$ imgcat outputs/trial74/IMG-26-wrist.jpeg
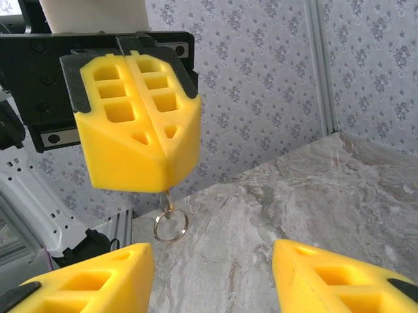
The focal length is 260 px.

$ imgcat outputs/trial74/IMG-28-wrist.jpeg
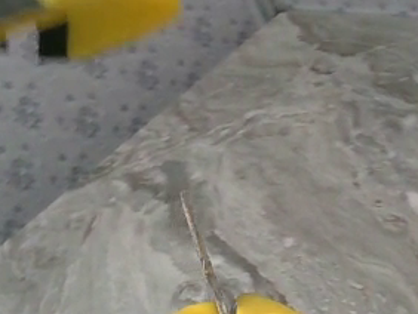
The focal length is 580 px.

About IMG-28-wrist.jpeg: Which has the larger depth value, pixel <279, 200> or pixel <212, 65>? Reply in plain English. The more distant is pixel <212, 65>.
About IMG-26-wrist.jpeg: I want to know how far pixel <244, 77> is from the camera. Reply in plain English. 30.4 inches from the camera.
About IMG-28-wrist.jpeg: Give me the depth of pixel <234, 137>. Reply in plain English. It's roughly 27.0 inches from the lens.
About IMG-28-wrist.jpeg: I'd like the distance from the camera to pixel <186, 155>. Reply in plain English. Pixel <186, 155> sits about 27.7 inches away.
